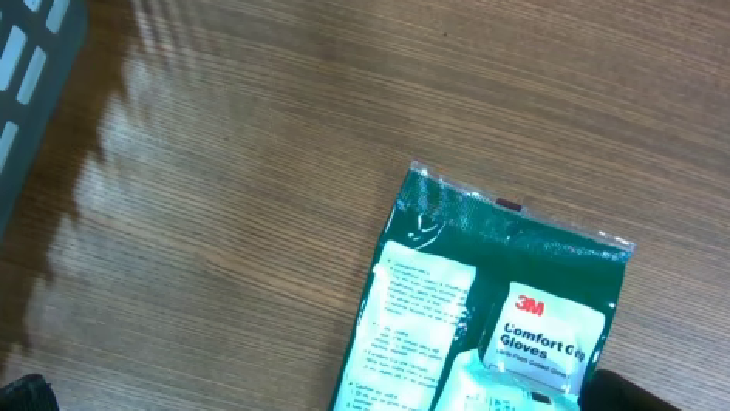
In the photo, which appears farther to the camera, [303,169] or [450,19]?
[450,19]

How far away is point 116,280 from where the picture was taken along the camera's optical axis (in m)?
0.264

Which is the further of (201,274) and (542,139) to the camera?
(542,139)

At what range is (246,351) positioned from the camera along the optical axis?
26.9 centimetres

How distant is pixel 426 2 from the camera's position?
302 mm

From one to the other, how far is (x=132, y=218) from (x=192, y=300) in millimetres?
57

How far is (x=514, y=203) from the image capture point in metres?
0.297

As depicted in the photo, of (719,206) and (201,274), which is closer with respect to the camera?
(201,274)

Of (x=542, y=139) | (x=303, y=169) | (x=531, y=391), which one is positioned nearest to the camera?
(x=531, y=391)

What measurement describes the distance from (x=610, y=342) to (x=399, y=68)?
0.651 ft

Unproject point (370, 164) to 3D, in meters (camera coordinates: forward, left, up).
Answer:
(0.288, -0.002, 0.023)

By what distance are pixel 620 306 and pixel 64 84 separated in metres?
0.342

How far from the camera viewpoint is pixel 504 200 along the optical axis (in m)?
0.297

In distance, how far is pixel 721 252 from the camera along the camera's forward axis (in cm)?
31.1

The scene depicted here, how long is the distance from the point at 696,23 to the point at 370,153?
215 millimetres

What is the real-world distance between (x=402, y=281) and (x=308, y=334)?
0.196ft

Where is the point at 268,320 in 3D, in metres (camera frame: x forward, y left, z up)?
(0.272, 0.054, -0.064)

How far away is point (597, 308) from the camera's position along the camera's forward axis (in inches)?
11.26

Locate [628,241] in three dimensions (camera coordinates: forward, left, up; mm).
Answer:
(304, -152, -21)

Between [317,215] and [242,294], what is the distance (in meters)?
0.061

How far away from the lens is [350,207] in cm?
28.4

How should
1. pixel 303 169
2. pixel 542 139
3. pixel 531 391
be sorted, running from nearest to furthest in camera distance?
pixel 531 391
pixel 303 169
pixel 542 139

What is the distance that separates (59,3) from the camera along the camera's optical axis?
0.225 meters
